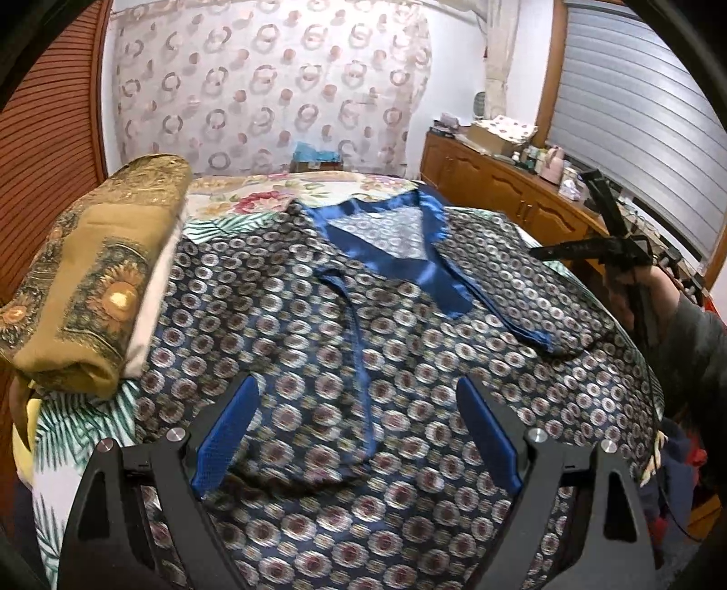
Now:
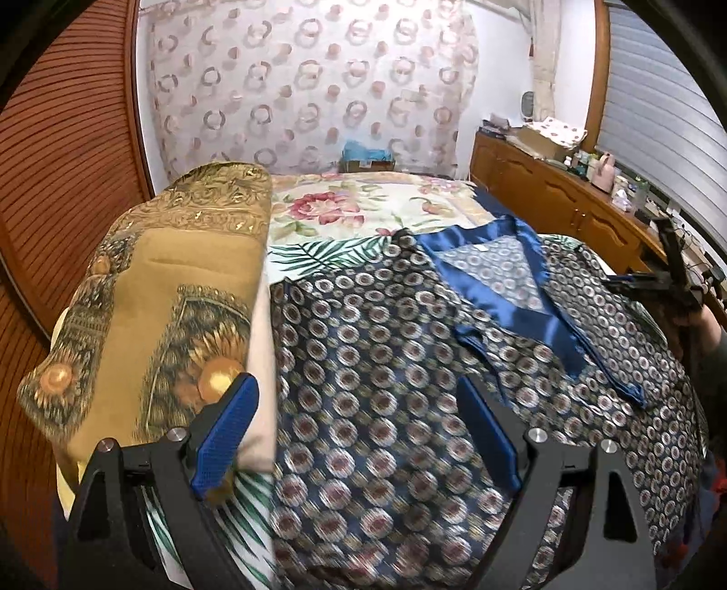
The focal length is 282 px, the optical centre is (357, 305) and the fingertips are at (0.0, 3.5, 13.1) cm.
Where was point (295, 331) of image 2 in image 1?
[182, 271]
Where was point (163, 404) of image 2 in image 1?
[77, 311]
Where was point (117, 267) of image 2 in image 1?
[67, 233]
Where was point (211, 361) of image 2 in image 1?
[115, 284]
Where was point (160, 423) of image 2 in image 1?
[73, 324]
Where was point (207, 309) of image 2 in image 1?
[119, 250]
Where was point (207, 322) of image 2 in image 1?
[117, 259]
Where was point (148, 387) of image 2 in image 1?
[71, 302]
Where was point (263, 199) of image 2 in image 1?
[179, 181]
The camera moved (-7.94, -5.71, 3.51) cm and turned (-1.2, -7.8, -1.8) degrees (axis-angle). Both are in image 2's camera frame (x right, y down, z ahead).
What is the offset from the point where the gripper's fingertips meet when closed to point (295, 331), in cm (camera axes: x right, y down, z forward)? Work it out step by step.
Match in image 1: (182, 271)
Lens distortion: too large to triangulate
Estimated depth ≈ 19.5 cm
Right of the camera = (x - centre x) * depth / focal length = (295 - 357) * 19.5 / 282 = -4.3 cm
Down from the camera = (y - centre y) * depth / focal length = (331 - 305) * 19.5 / 282 = 1.8 cm
Offset = (right, down, depth) - fingertips = (-4.3, 1.8, 19.5) - (0.0, 3.5, 13.1) = (-4.3, -1.7, 6.4) cm
Would closing now pinch that exact spot? no
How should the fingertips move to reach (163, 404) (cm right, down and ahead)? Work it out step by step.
Match in image 1: (77, 311)
Lens distortion: too large to triangulate
Estimated depth ≈ 11.7 cm
Right of the camera ≈ -10.3 cm
Down from the camera ≈ 5.3 cm
Offset = (right, down, depth) - fingertips = (-10.3, 5.3, 11.7) - (0.0, 3.5, 13.1) = (-10.3, 1.8, -1.4) cm
Would closing now pinch that exact spot? no
